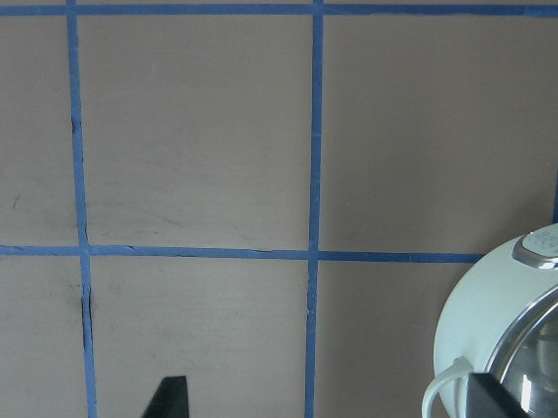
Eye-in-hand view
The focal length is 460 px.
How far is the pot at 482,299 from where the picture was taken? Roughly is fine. 37 cm
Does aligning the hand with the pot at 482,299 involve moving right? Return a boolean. true
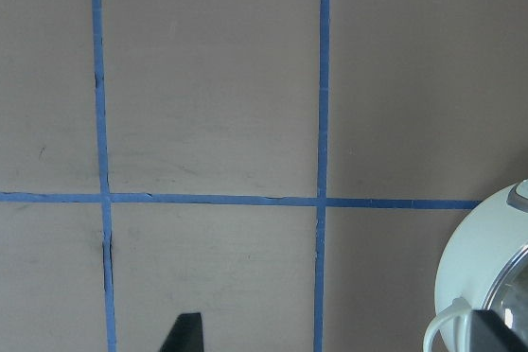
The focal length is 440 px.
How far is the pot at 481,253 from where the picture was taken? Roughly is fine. 37 cm
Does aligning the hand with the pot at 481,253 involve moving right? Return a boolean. true
